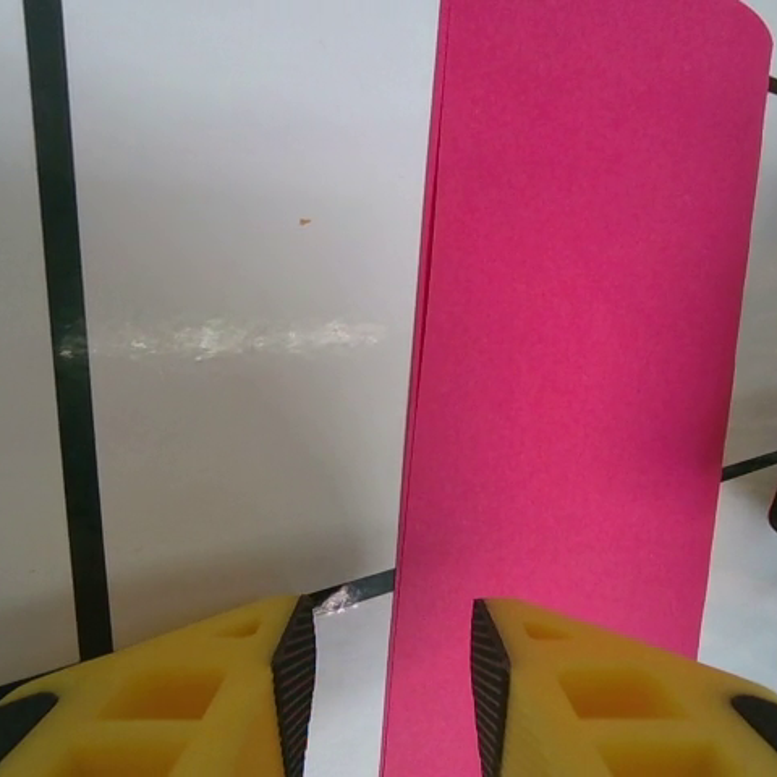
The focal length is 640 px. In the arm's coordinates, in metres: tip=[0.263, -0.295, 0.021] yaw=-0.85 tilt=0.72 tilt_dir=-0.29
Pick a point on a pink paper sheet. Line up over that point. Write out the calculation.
Pink paper sheet: at (598, 133)
Going straight down, the gripper lands at: (348, 598)
Offset right in the picture ≈ 0.058 m
Offset up in the picture ≈ 0.081 m
Picture right, in the arm's axes = (cos(yaw), sin(yaw)) = (cos(-0.85), sin(-0.85)) = (0.660, -0.751)
Picture up, in the arm's axes = (-sin(yaw), cos(yaw)) = (0.751, 0.660)
Move = offset right × picture right + offset up × picture up = 0.058 × (0.660, -0.751) + 0.081 × (0.751, 0.660) = (0.099, 0.010) m
Target = tip + move = (0.263, -0.295) + (0.099, 0.010) = (0.362, -0.285) m
Distance to move = √(0.099² + 0.010²) = 0.100 m
Lined up before the move (within 0.02 m)? 0.100 ≥ 0.02, so no
